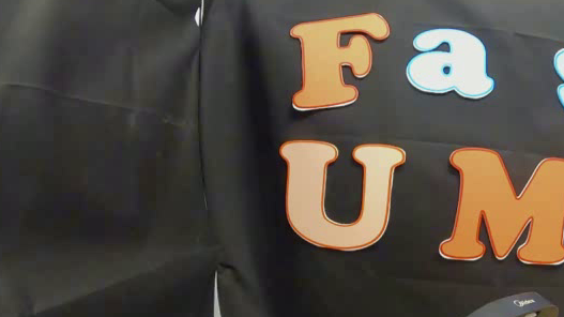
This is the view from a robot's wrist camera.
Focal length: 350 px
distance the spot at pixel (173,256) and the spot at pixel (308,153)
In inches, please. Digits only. 17.8
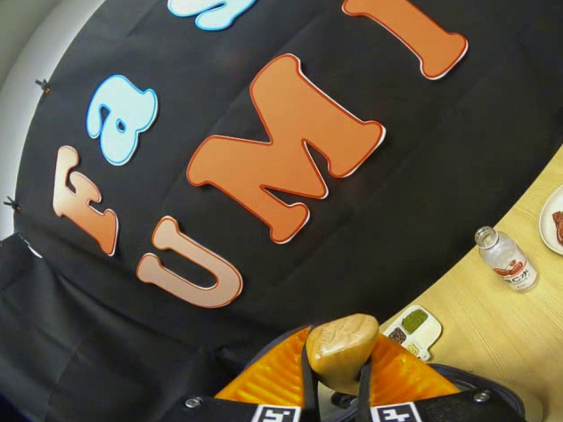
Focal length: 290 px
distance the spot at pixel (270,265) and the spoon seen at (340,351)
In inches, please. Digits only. 24.0
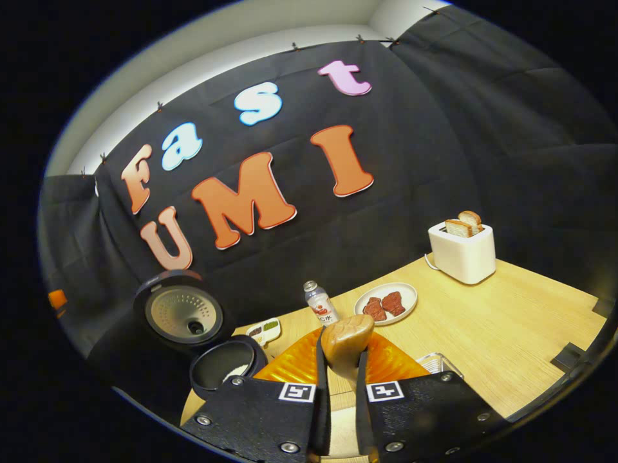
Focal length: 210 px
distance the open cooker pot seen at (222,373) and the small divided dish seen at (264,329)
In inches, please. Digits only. 13.4
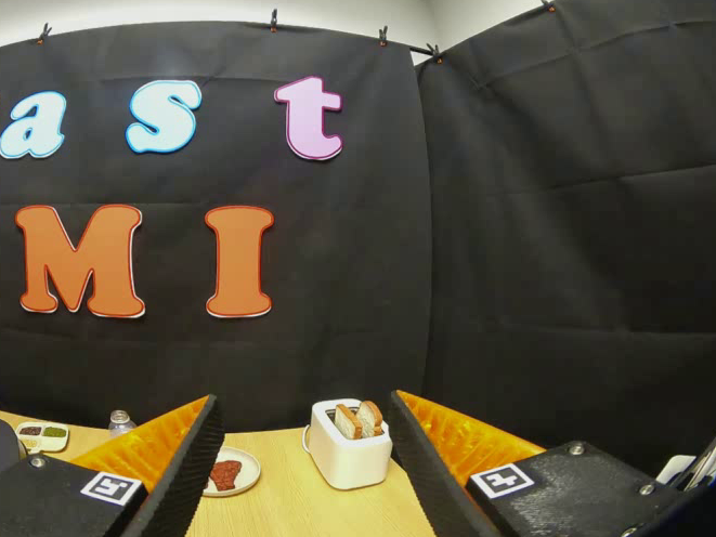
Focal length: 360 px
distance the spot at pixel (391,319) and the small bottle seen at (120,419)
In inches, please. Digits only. 29.3
